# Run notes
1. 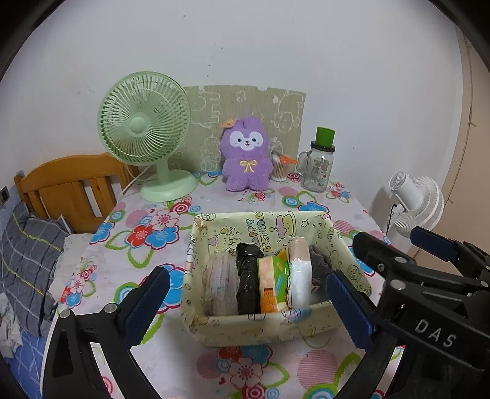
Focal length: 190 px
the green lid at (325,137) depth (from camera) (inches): 17.5
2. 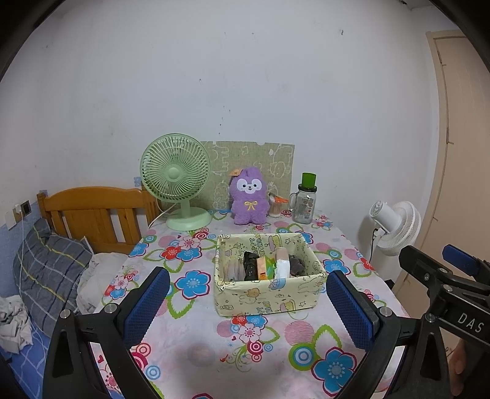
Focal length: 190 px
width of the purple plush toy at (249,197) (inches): 5.0
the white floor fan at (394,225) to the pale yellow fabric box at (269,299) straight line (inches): 29.9
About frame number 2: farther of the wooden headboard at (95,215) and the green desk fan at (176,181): wooden headboard
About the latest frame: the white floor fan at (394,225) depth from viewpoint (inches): 26.8
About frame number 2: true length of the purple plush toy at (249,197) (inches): 8.4
